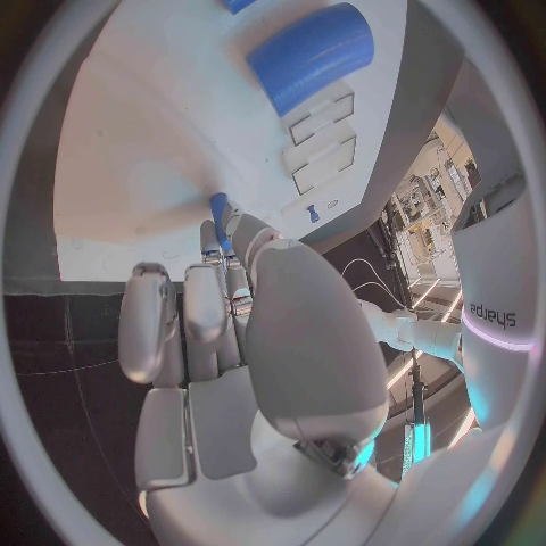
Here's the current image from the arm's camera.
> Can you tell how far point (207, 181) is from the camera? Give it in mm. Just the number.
116
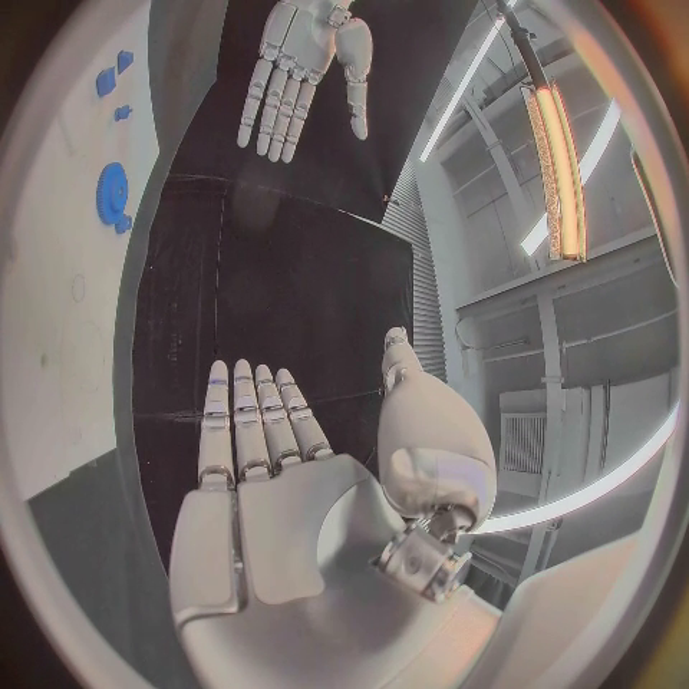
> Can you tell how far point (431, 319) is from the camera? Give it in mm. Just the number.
1434
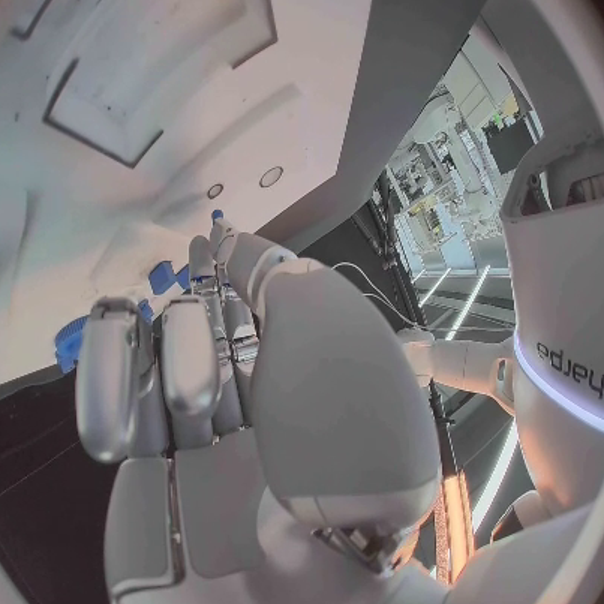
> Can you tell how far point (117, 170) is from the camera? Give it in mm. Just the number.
62
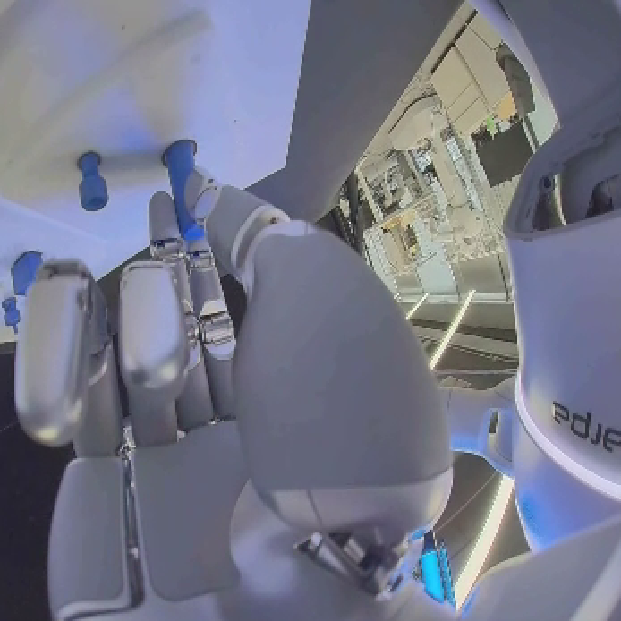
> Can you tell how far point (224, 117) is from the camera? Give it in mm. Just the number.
115
